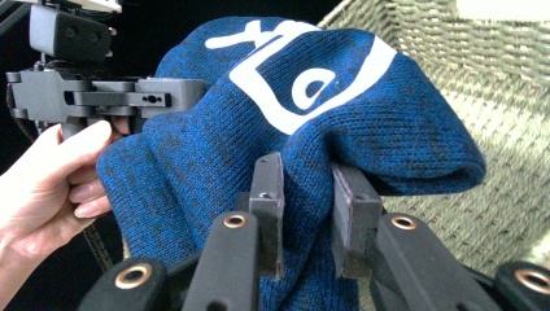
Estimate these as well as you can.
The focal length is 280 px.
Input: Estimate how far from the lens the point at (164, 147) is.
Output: 10.6cm
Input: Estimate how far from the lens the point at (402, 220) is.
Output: 6.8cm
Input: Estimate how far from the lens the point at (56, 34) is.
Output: 18.4cm
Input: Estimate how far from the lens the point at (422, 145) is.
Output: 8.2cm
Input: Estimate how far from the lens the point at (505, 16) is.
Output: 24.1cm
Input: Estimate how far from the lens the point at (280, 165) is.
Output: 9.0cm
